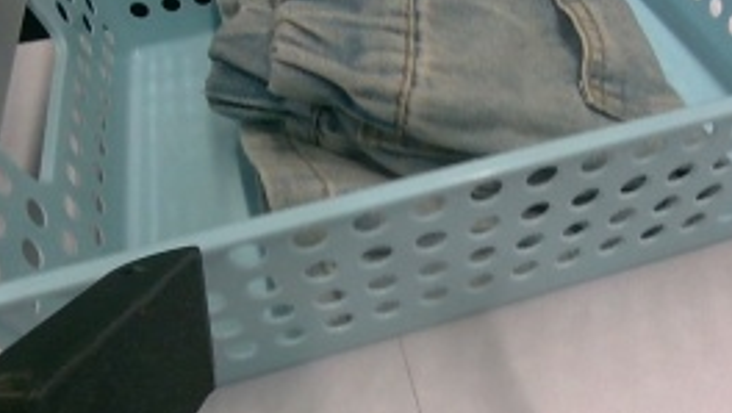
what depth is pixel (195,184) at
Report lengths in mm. 254 millimeters
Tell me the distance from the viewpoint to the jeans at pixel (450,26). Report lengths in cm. 20.1 centimeters
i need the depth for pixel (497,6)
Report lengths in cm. 23.3 centimeters
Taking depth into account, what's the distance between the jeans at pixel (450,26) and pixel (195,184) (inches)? 4.8 inches
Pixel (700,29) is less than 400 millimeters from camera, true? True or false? true
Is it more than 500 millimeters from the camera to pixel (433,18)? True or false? false
